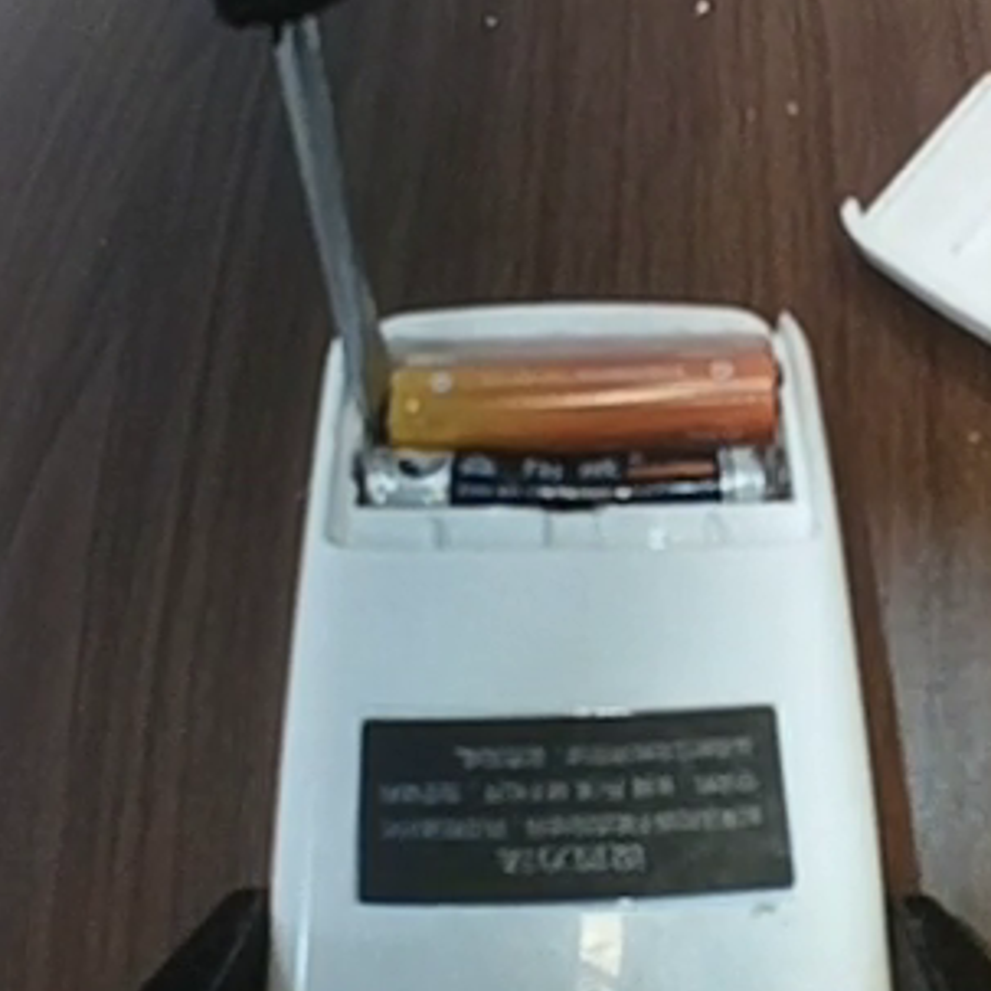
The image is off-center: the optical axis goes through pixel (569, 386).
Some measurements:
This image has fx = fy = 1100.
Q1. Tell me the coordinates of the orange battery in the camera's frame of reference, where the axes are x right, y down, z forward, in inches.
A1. (-0.3, 0.0, 4.6)

